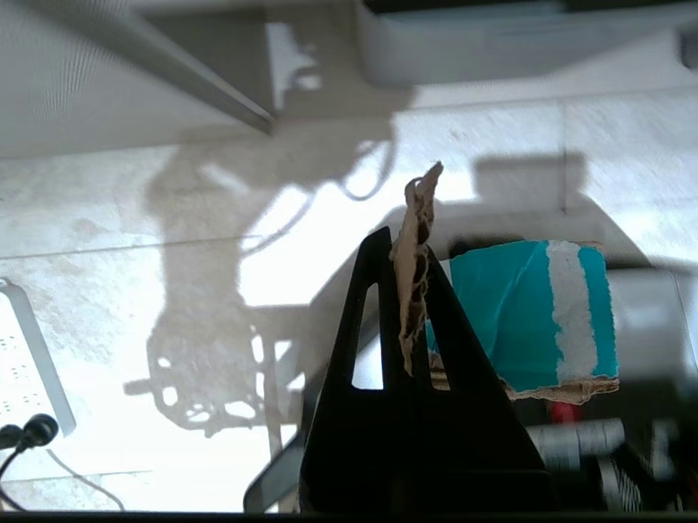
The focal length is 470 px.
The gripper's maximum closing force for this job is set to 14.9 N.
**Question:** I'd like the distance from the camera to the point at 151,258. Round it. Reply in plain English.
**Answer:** From where the picture was taken, the point at 151,258 is about 67 centimeters away.

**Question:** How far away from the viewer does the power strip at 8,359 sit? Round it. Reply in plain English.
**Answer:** In camera coordinates, the power strip at 8,359 has a depth of 69 centimeters.

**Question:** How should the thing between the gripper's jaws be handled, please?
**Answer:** Gently, so it doesn't crush or tear.

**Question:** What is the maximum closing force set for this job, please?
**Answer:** 14.9 N

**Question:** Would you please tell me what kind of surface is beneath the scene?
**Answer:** It is a light-coloured tiled floor.

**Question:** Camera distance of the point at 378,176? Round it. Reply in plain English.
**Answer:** Along the camera's viewing axis, the point at 378,176 is 64 centimeters out.

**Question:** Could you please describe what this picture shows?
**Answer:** A black gripper holds a torn piece of brown cardboard above a pale tiled floor, with a teal and white cardboard piece, a white power strip and strong shadows also in view.

